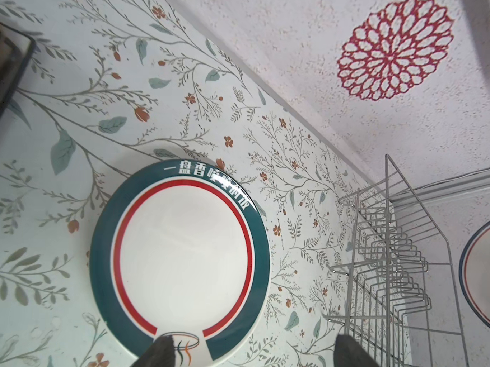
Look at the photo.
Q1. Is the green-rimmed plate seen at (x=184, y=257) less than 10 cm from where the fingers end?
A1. No

